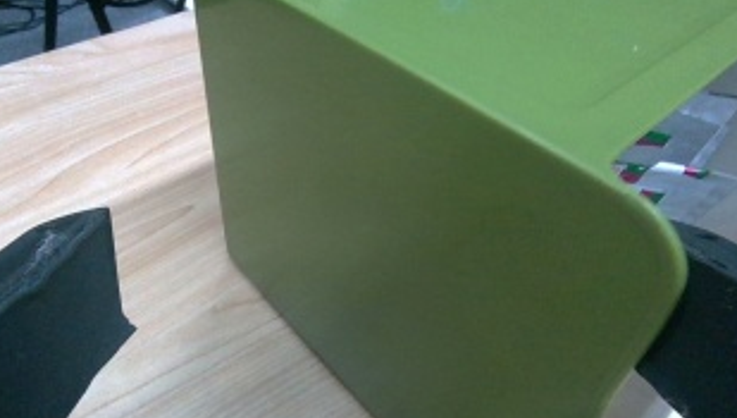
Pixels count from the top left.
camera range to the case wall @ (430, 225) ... 11cm
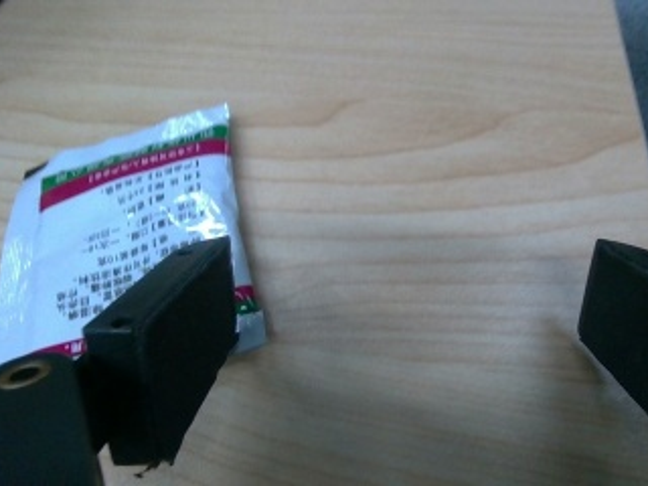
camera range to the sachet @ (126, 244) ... 12cm
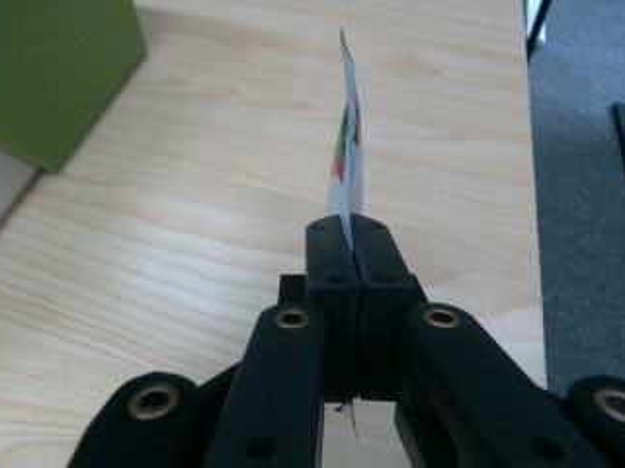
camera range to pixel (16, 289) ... 19cm
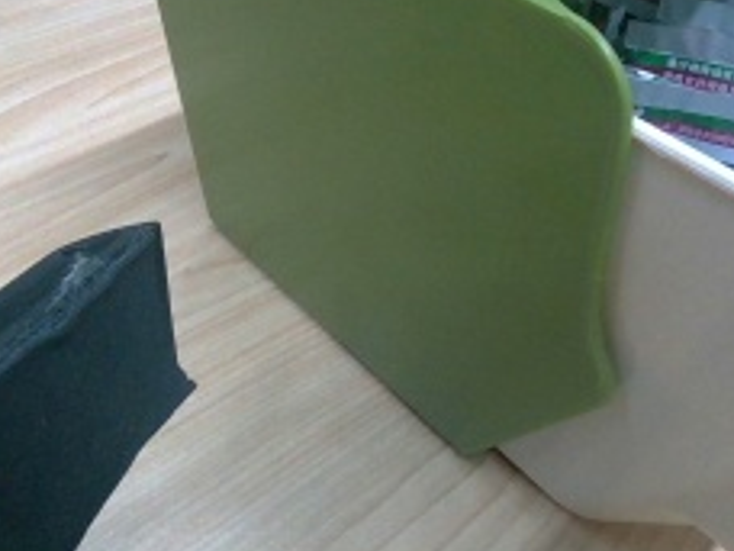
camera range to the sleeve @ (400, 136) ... 13cm
